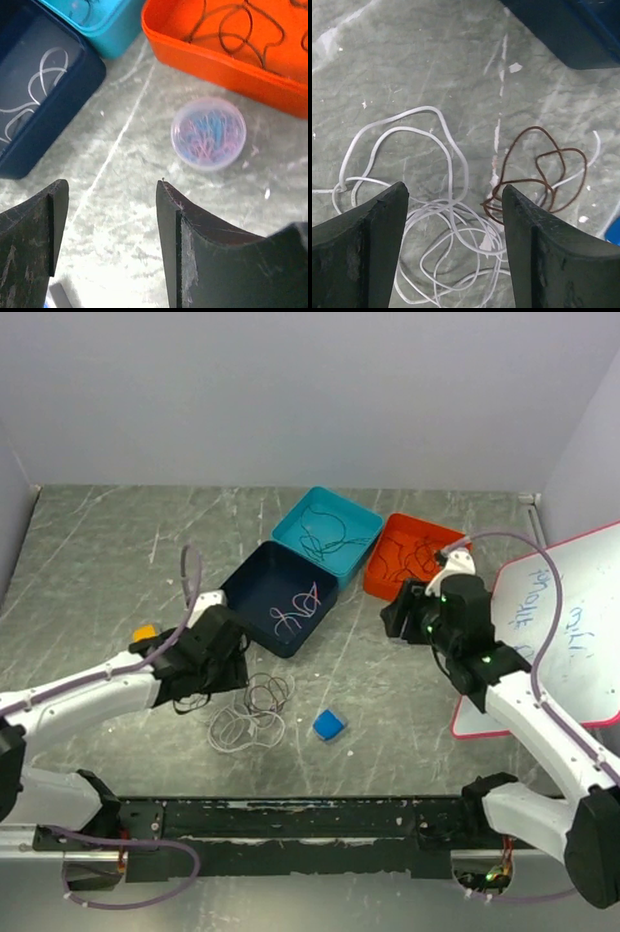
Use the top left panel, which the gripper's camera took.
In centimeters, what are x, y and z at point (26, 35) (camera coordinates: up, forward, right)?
(16.1, 35.8, -17.3)

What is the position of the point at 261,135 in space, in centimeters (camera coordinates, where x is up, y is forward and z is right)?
(1.7, 27.3, 10.0)

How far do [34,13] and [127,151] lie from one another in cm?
23.6

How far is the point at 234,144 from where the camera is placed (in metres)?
0.23

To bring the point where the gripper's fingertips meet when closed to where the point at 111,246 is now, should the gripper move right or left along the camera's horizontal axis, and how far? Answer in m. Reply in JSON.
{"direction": "left", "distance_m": 0.022}

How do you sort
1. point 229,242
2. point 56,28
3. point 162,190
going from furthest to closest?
point 56,28, point 162,190, point 229,242

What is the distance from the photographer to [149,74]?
0.31 meters

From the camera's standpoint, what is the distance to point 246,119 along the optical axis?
279 millimetres

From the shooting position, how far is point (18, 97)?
345mm

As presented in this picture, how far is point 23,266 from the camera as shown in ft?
0.26

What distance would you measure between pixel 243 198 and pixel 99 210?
0.15 meters

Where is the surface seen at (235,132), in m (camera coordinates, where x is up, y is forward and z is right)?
(0.017, 0.229, 0.063)

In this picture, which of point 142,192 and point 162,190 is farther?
point 142,192

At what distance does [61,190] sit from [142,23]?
19.3 cm

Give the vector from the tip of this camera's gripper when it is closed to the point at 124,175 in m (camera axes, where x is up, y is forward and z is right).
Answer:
(-0.005, 0.150, -0.009)

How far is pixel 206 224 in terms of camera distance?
0.09m

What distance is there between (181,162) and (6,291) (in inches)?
9.07

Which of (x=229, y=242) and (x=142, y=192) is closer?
(x=229, y=242)

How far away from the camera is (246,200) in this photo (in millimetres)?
267

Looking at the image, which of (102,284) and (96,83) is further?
(96,83)

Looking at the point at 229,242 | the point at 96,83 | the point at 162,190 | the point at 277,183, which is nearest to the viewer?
the point at 229,242

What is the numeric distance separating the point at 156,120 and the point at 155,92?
31mm

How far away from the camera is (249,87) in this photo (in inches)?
10.10

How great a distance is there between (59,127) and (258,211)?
224 millimetres

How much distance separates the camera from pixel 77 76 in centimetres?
27.8

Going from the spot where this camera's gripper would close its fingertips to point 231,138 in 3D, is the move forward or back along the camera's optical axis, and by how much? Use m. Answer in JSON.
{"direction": "forward", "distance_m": 0.083}

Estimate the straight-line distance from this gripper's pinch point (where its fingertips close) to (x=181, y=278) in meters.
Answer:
0.07
